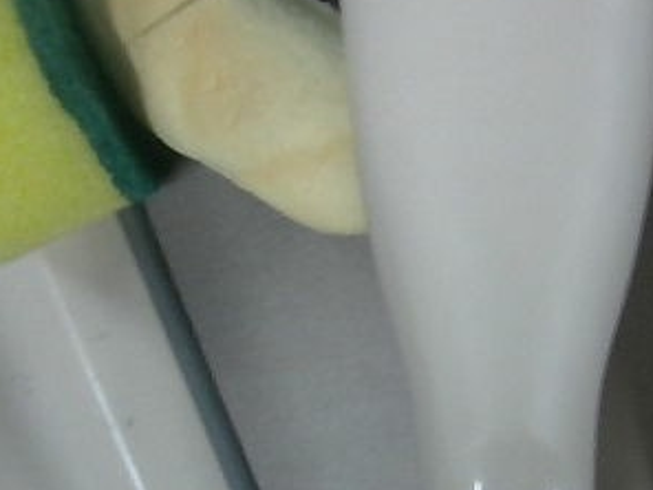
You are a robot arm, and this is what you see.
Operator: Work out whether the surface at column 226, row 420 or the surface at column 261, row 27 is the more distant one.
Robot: the surface at column 226, row 420
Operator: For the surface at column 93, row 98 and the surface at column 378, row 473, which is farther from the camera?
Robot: the surface at column 378, row 473
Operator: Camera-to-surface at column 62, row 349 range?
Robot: 8.1 inches
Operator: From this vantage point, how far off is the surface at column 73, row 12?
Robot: 6.4 inches
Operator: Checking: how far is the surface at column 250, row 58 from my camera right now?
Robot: 6.1 inches
